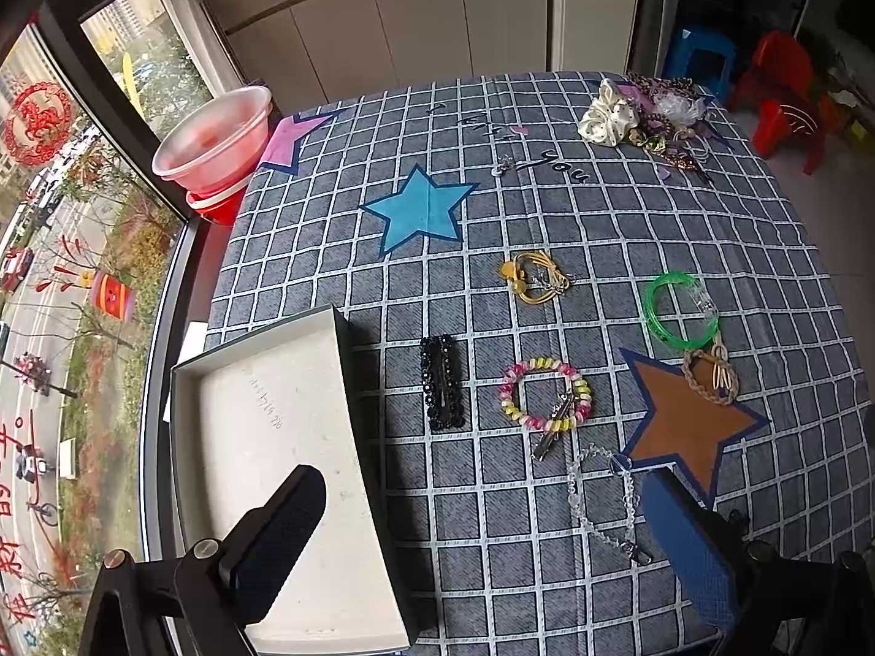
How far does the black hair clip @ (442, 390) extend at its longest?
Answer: I'd say 0.083 metres.
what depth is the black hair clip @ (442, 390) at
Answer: Maybe 0.315 metres.
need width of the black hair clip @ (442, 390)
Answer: Around 0.035 metres, I'd say.
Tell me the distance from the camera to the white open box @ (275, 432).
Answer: Maybe 0.311 metres.
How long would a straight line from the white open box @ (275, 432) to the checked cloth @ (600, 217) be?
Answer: Best guess: 0.391 metres.
